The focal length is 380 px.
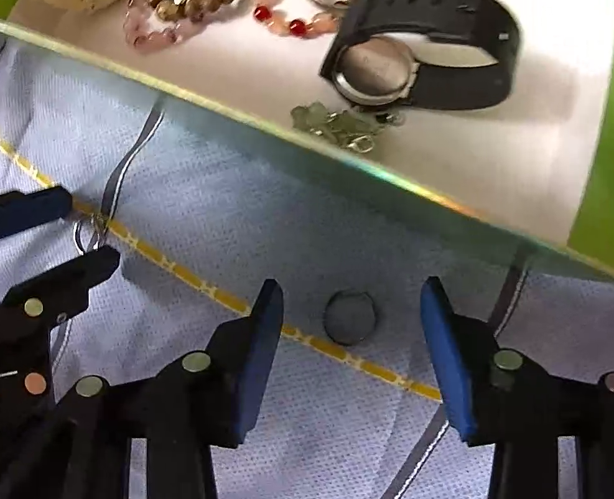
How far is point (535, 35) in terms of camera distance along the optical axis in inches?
5.19

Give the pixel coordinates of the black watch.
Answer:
(423,48)

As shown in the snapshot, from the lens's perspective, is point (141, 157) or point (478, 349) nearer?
point (478, 349)

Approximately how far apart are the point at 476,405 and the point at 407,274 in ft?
0.261

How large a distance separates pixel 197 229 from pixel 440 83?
11.8cm

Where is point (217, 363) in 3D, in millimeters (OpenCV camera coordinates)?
(-22, 27, 87)

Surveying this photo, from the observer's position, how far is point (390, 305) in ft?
0.479

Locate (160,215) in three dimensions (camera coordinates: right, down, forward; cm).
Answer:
(-6.6, -1.3, 16.4)

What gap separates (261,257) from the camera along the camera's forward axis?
0.510ft

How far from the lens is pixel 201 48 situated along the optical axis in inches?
6.36

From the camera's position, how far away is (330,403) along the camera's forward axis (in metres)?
0.149

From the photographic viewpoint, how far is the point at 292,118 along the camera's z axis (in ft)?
0.483

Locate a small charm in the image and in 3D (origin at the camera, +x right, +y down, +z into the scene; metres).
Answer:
(342,125), at (0.013, -0.047, 0.141)

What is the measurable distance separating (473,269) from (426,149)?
51 mm

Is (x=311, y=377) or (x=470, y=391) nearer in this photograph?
(x=470, y=391)

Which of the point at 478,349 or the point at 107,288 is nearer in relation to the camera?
the point at 478,349

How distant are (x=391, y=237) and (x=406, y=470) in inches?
4.04

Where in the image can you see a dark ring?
(351, 315)

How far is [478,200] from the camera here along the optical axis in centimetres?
13.9

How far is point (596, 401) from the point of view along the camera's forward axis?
0.061 meters
